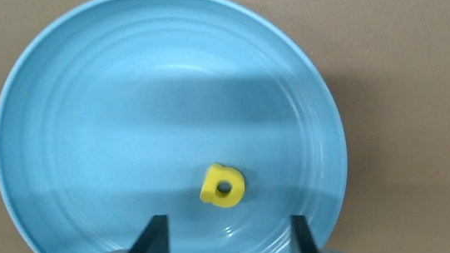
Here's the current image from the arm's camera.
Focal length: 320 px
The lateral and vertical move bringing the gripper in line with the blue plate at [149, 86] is 1.9 in to the left and 2.9 in up.
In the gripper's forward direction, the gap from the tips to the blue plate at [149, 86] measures 1.2 in.
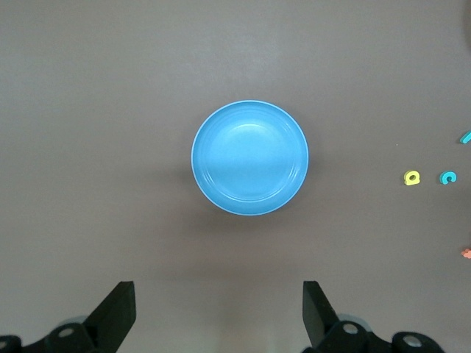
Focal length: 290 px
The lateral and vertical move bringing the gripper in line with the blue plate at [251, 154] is 1.3 in to the right and 3.0 in up.
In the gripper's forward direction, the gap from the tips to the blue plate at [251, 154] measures 13.4 in.
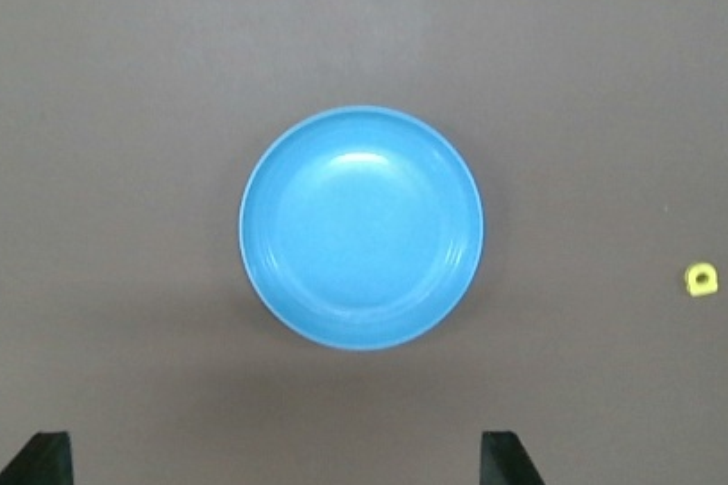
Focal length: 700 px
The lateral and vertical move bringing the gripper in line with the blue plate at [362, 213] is 1.7 in to the right and 0.1 in up.
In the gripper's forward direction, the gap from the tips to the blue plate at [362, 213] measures 16.4 in.
